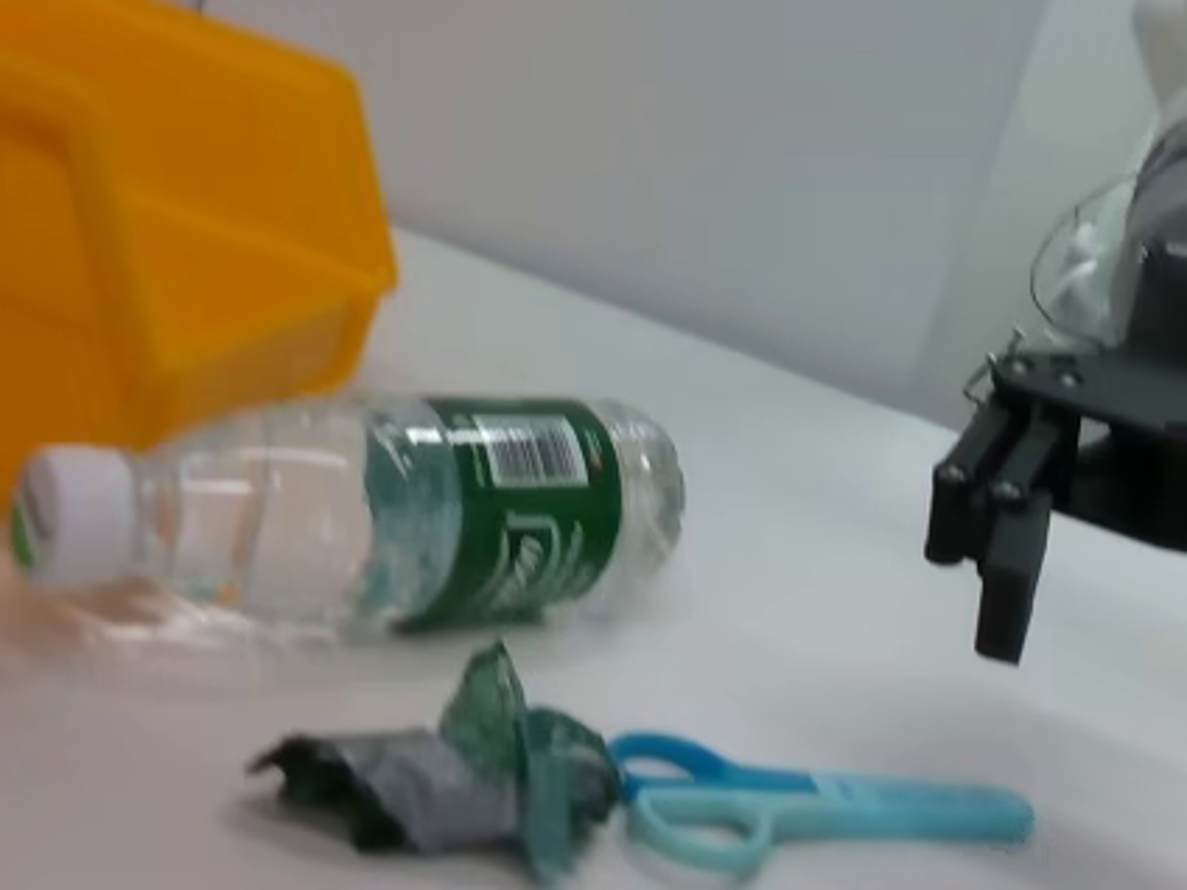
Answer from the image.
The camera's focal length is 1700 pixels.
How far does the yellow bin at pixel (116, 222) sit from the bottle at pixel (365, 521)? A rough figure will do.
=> ~9 centimeters
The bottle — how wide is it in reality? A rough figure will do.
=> ~6 centimeters
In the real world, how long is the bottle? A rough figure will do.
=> ~18 centimeters
